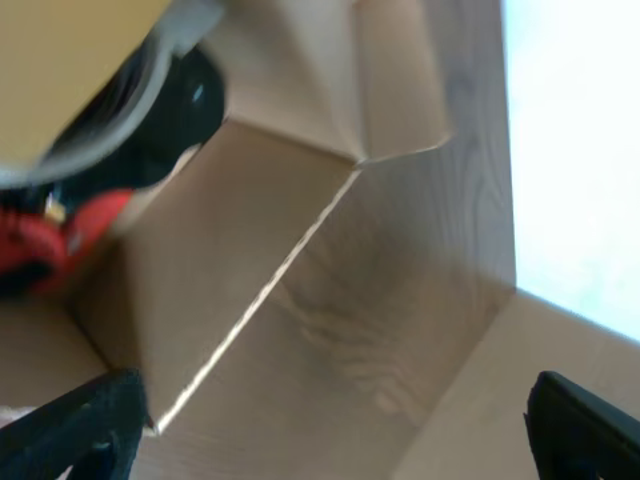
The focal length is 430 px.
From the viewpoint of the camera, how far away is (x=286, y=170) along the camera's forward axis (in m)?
0.20

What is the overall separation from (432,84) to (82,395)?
0.600 ft

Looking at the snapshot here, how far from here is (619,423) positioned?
6.9cm

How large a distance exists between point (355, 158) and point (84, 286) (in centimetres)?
15.0

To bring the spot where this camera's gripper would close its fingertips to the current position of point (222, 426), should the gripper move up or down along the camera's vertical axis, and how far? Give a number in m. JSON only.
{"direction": "down", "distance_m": 0.116}

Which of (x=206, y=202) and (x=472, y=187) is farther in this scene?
(x=472, y=187)

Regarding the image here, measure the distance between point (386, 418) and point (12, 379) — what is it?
54.8 cm

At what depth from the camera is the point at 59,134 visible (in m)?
0.11

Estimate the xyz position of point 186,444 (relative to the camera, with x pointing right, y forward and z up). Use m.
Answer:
(-0.101, 0.328, -0.155)

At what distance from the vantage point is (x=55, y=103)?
0.10m

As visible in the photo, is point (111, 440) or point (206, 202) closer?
point (111, 440)

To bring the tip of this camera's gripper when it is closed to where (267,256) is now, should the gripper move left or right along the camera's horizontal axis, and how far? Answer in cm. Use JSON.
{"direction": "left", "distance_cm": 2.4}

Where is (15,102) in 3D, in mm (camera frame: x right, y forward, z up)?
(-69, 100, 31)

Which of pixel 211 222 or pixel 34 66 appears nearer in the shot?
pixel 34 66

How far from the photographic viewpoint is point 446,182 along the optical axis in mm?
458

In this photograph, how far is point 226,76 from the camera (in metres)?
0.21

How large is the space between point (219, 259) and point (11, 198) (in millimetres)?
82

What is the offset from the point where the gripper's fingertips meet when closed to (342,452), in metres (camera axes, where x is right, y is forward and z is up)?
(0.026, 0.449, -0.235)

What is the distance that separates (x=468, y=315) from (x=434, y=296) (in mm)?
167

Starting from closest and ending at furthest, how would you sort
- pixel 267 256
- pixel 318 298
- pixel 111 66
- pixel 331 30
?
pixel 111 66
pixel 331 30
pixel 267 256
pixel 318 298

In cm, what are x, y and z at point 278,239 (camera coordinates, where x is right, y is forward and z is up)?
(-1.7, 18.1, 0.0)

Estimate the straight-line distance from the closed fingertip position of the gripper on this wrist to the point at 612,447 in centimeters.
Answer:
5.3

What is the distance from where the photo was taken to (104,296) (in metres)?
0.21

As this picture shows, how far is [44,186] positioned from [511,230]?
646mm

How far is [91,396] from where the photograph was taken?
0.08 m

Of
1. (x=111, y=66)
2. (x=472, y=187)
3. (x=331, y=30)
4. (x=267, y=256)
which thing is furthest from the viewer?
(x=472, y=187)

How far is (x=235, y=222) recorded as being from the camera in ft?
0.65
